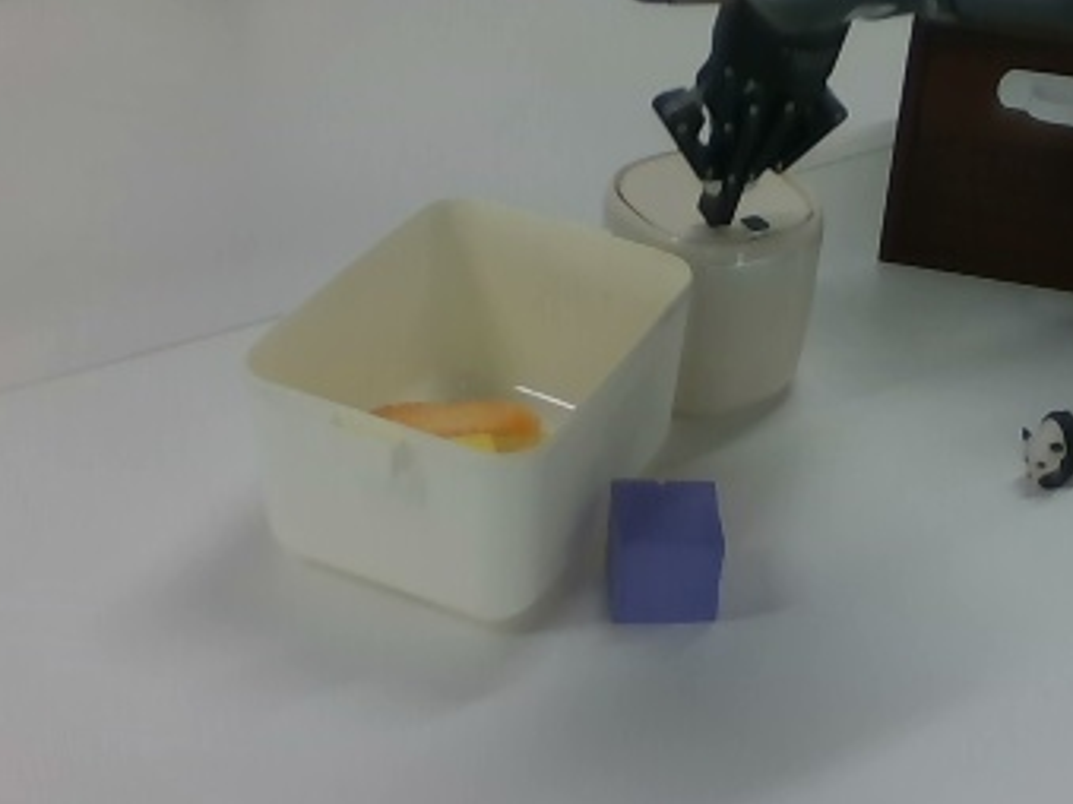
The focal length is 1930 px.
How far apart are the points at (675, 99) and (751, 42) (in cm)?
6.4
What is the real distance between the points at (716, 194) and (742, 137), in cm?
5.5
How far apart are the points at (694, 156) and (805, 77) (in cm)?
8.8
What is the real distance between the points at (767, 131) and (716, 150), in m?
0.038
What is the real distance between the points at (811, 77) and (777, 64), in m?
0.024
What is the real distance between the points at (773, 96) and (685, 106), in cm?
5.5
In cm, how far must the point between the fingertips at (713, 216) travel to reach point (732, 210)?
1.8
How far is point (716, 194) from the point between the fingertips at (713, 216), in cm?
2.7
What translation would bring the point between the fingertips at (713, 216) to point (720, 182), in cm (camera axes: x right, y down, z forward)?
0.5, -1.9, -3.1
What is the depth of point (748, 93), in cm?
112.0
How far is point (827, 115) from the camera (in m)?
1.165
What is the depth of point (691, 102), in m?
1.115
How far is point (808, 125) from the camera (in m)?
1.170
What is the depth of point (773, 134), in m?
1.147
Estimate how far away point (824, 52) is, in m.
1.086
